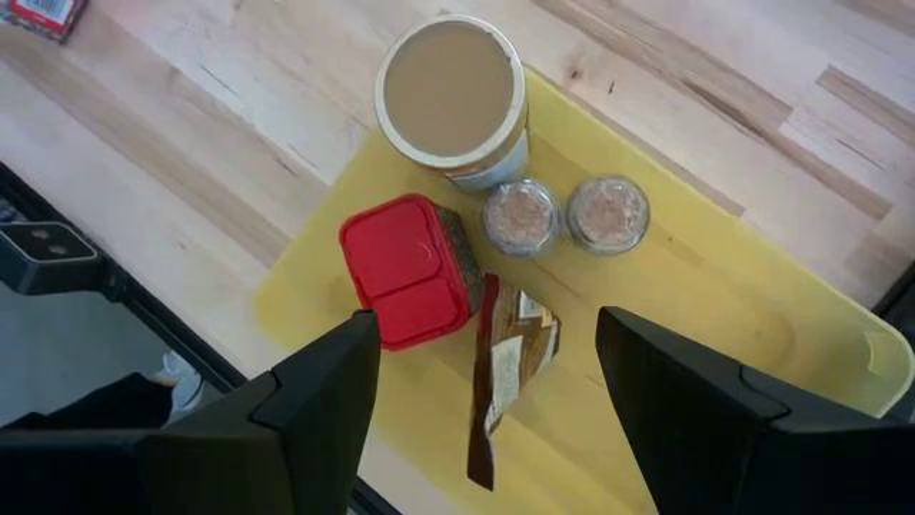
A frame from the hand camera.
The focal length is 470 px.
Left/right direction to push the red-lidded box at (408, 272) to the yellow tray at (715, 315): right.
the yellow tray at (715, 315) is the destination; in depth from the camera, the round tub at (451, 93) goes farther
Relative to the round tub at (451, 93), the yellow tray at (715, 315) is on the right in the image.
